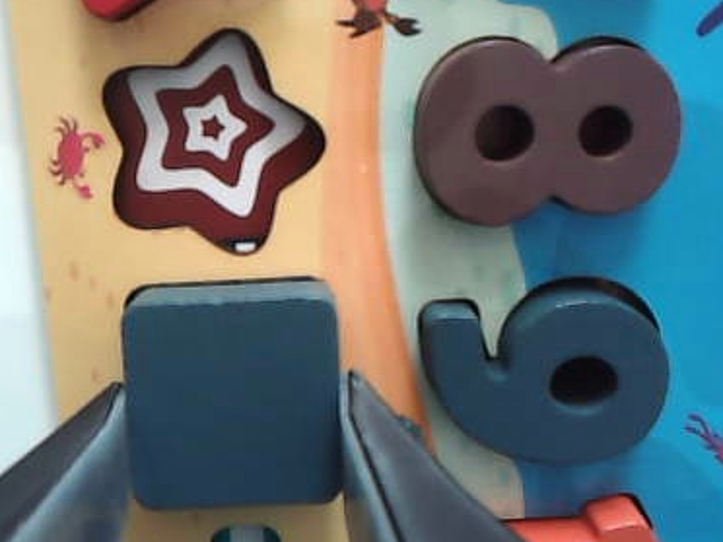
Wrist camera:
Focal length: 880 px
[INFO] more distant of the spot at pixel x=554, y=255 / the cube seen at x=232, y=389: The spot at pixel x=554, y=255
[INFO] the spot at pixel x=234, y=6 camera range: 141 mm
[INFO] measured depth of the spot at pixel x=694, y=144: 153 mm
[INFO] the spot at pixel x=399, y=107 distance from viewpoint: 147 mm
